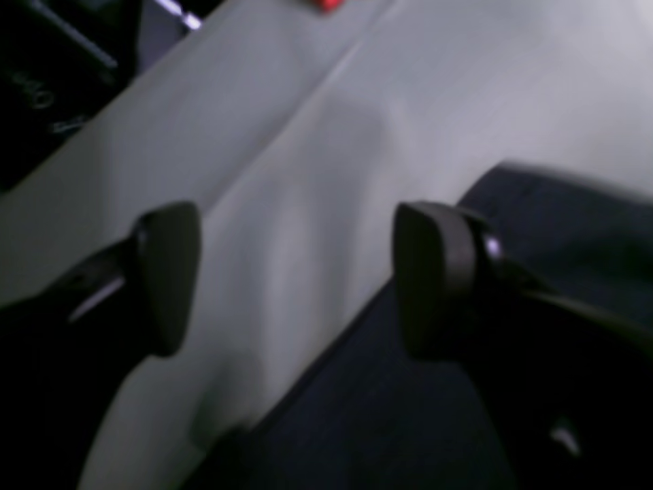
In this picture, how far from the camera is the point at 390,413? approximately 0.203 meters
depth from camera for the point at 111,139 approximately 0.223 meters
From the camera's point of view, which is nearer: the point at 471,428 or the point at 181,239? the point at 181,239
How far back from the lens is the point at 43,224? approximately 0.203 meters
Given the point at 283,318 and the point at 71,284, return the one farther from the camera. the point at 283,318
